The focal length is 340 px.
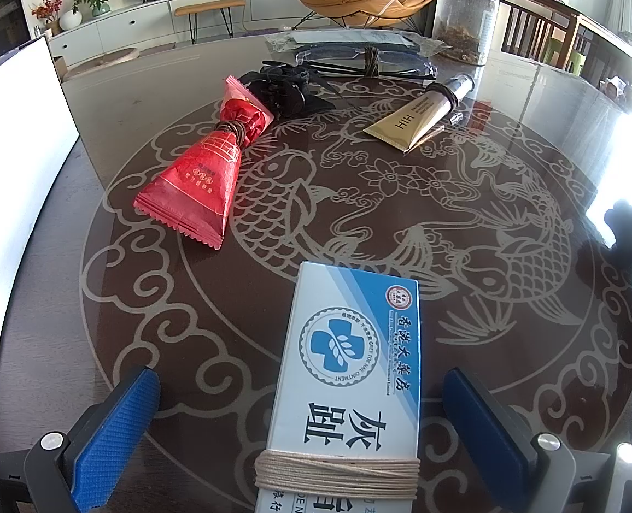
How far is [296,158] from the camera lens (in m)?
0.194

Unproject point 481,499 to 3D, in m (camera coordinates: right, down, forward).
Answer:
(0.060, 0.083, 0.085)

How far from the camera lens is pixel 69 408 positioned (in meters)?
0.097

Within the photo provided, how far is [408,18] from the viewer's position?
1.657m

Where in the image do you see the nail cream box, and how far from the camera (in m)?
[343,441], 0.077 m

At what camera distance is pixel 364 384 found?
8.7 centimetres

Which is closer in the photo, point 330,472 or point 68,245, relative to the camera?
point 330,472

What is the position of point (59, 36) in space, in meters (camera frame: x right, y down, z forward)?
(-2.007, -1.821, 1.671)

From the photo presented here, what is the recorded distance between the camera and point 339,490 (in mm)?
68

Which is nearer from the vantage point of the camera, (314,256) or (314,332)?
(314,332)

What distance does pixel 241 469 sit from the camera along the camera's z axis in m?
0.092

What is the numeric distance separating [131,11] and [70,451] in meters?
2.895

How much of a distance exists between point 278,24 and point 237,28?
1.038ft

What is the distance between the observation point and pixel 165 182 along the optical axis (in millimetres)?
137

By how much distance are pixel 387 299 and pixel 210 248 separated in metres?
0.085

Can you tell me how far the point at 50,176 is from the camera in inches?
6.97

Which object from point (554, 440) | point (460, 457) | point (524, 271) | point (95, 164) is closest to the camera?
point (554, 440)

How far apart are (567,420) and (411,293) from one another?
94 millimetres
